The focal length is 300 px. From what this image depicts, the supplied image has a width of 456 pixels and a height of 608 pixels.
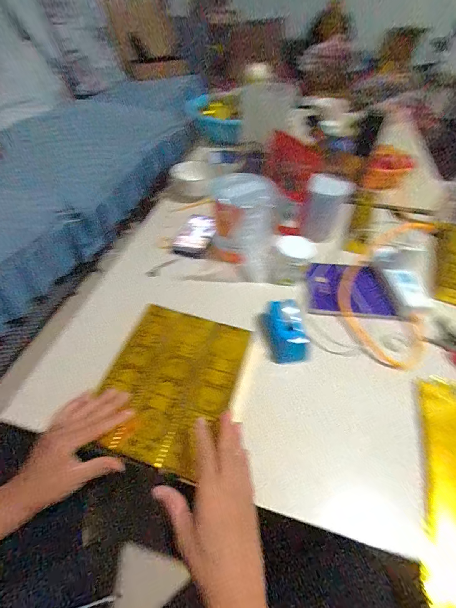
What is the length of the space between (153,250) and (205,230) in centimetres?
14.7

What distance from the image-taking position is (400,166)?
0.909 m

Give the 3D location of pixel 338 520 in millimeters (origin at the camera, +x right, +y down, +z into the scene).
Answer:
(142, 280, 398)

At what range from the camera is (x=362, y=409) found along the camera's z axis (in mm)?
502

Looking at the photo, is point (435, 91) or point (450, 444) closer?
point (450, 444)

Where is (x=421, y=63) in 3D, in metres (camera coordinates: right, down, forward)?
(1.171, -1.464, 1.891)

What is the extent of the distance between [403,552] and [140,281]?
609 millimetres

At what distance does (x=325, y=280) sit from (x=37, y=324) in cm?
59.0

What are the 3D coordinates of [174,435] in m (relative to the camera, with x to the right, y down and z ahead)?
(-0.075, 0.181, 0.413)

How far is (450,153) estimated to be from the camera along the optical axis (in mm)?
1896

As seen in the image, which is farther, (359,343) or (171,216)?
(171,216)

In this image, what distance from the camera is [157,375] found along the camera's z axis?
47.4cm

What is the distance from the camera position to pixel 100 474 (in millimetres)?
369

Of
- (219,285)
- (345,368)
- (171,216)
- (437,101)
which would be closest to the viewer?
(345,368)

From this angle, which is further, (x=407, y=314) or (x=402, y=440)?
(x=407, y=314)

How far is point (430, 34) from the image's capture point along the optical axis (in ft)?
5.720

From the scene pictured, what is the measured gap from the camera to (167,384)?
0.466 m

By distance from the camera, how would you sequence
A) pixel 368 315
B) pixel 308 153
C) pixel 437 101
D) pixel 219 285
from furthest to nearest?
pixel 437 101, pixel 308 153, pixel 219 285, pixel 368 315

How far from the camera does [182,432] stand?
0.416 meters

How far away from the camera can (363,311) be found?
1.998 feet

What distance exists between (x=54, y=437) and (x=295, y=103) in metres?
1.408

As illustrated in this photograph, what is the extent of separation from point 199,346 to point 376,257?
446 mm

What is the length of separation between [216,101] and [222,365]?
0.938m
